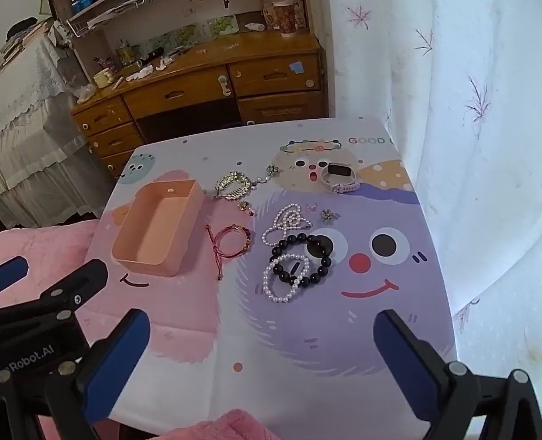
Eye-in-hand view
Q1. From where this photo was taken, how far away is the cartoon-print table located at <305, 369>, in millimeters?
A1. 296 mm

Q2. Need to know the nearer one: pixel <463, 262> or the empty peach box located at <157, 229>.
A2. Pixel <463, 262>

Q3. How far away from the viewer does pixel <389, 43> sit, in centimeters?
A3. 36.2 cm

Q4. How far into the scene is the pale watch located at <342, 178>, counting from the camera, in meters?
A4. 0.480 m

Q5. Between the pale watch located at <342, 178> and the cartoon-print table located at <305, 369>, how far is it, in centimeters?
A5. 33.5 cm

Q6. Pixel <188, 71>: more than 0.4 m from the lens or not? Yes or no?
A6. Yes

